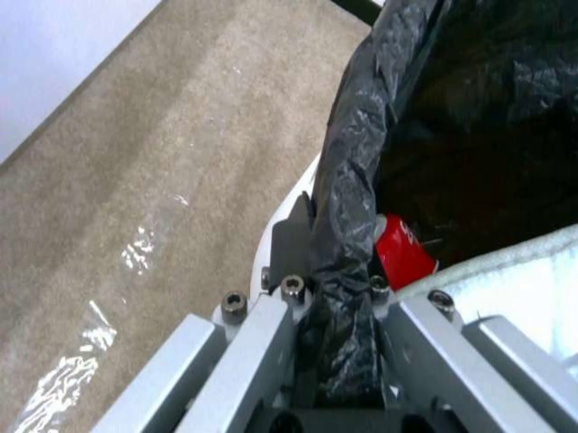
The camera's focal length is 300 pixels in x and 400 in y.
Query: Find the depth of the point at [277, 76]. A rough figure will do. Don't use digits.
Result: sixty-nine centimetres
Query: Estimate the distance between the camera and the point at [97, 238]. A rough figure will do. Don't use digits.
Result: forty-four centimetres
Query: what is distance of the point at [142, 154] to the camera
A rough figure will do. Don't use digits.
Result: fifty-one centimetres
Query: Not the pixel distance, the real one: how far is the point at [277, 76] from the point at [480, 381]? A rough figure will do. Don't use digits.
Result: sixty-eight centimetres
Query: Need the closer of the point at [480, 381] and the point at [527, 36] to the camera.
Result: the point at [480, 381]
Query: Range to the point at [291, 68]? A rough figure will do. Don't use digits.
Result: seventy-one centimetres
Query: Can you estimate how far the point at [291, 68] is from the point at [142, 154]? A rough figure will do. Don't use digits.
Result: thirty-eight centimetres
